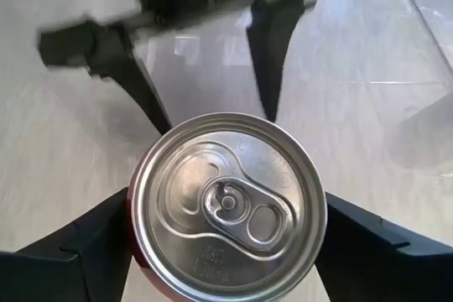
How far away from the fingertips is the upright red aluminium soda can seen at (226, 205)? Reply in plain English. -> The Euclidean distance from the gripper fingertips to the upright red aluminium soda can seen at (226, 205) is 1.2 centimetres.
